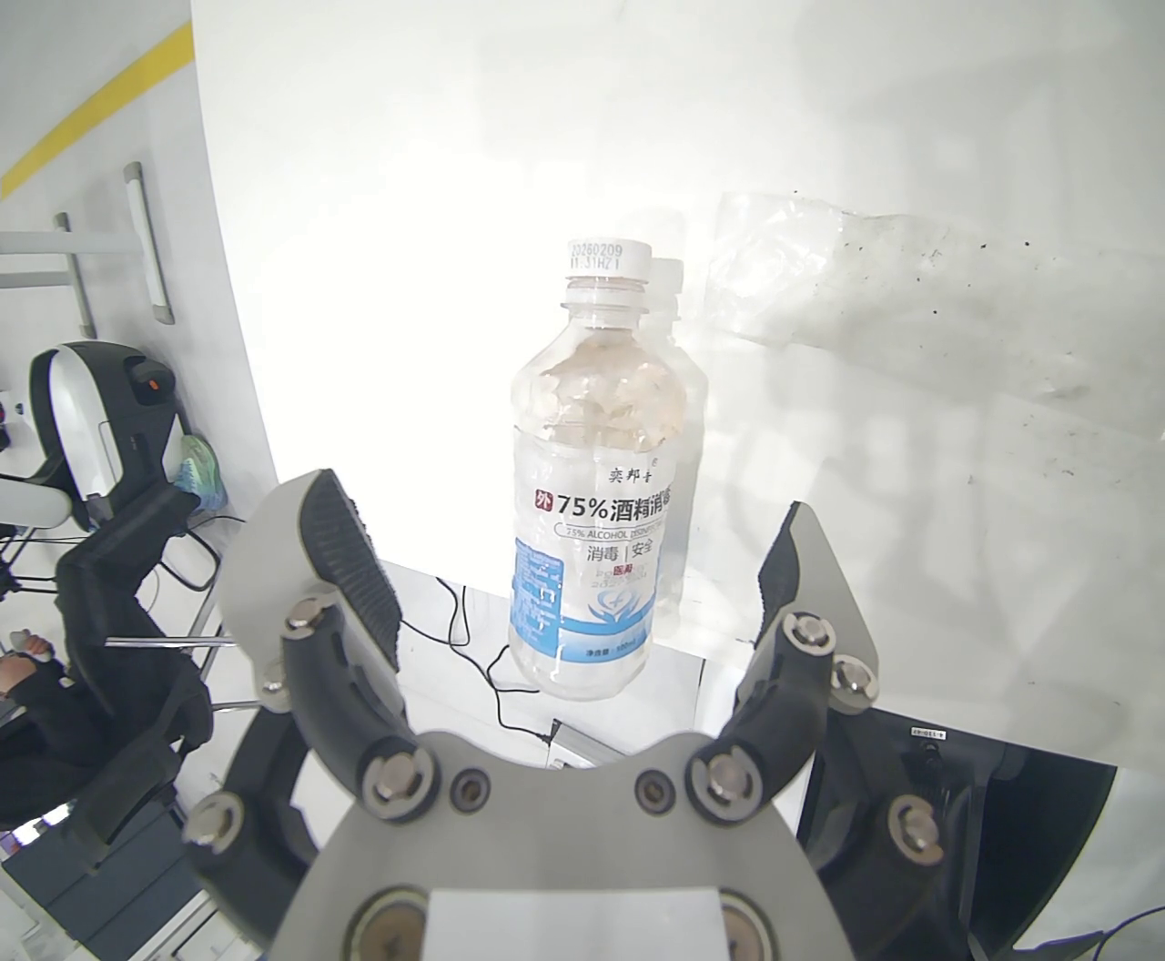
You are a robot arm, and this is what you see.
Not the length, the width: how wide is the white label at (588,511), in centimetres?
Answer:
5.5
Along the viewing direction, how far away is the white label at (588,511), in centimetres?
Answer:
15.3
